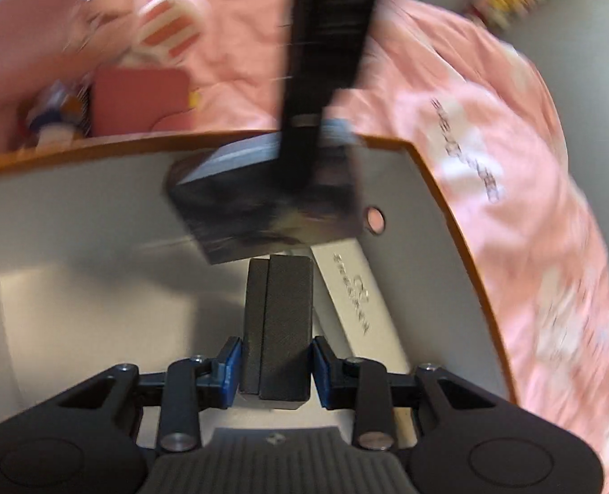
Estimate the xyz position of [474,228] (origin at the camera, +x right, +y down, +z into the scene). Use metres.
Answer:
(0.194, -0.023, 0.353)

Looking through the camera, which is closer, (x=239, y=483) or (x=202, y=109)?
(x=239, y=483)

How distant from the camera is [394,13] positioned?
448 mm

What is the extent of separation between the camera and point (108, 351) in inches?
7.03

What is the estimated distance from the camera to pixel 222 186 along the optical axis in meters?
0.134

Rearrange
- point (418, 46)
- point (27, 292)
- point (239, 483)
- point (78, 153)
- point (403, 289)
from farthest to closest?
point (418, 46)
point (403, 289)
point (27, 292)
point (78, 153)
point (239, 483)

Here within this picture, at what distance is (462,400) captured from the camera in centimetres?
7.1

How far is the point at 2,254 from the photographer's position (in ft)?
0.466

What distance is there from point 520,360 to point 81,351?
44.7 cm

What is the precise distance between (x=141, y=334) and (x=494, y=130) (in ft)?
1.680

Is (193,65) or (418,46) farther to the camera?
(418,46)

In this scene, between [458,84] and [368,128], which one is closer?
[368,128]

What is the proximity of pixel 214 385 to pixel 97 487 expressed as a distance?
5.6cm

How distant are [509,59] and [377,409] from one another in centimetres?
91.2

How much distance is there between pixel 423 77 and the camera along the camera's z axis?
1.466 feet

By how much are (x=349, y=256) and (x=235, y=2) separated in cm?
29.1

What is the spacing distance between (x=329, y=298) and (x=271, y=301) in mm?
110

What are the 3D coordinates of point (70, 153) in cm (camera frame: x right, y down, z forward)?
(-9.6, -4.1, 11.2)

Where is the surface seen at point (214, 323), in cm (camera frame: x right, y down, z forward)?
(-6.1, 5.2, 22.0)

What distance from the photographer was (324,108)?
0.311 feet

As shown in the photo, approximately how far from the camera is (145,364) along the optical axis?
0.187 metres

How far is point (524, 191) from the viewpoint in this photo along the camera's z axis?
15.26 inches

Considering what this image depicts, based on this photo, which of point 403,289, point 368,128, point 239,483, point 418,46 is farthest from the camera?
point 418,46
